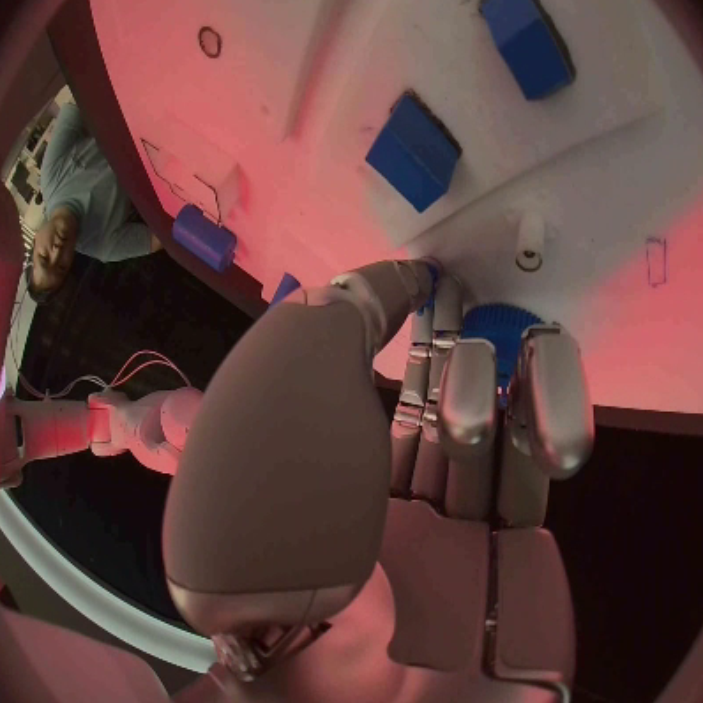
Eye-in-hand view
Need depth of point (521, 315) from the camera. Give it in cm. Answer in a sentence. In this image, the depth of point (521, 315) is roughly 10.8 cm.
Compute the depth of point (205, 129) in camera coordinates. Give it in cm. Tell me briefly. Point (205, 129) sits 10.5 cm from the camera.
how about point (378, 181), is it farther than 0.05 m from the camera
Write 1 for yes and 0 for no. 1
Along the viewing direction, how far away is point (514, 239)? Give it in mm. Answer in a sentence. Seen from the camera, point (514, 239) lies at a depth of 80 mm.
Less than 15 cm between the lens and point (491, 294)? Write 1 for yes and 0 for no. 1
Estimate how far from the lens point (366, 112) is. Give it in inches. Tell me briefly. From the lens, point (366, 112) is about 2.5 in away.
